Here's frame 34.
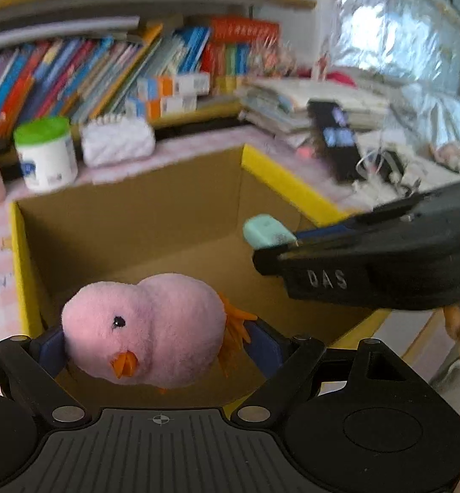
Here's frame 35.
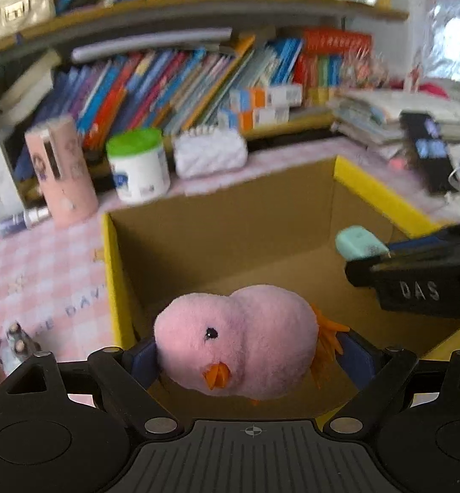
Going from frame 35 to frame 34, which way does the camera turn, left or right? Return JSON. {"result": "right"}
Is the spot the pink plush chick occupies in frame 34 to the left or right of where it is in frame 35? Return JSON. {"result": "left"}
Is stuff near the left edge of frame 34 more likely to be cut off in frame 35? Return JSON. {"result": "no"}
